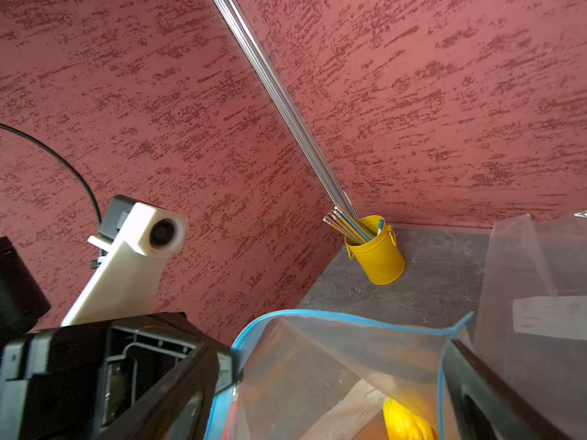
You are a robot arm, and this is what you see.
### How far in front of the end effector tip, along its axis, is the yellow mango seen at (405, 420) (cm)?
It's 5.6 cm.

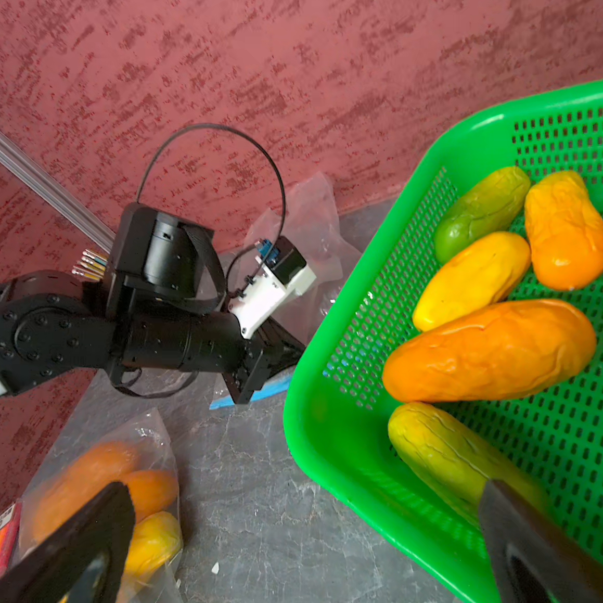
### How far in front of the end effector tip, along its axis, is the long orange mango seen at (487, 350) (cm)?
It's 14.4 cm.

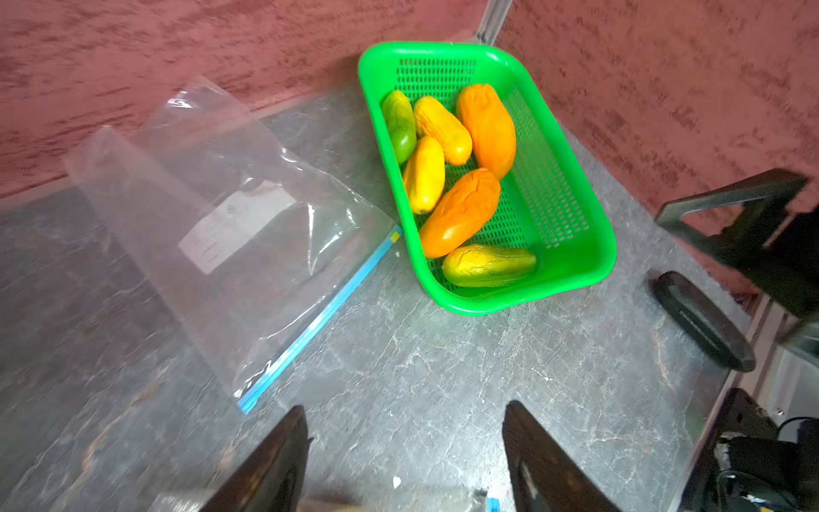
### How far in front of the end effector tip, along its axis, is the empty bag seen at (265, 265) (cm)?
It's 24.4 cm.

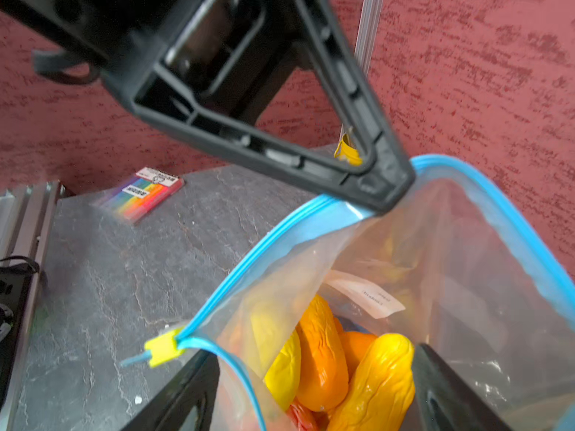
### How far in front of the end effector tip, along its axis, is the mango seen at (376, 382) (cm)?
It's 6.4 cm.

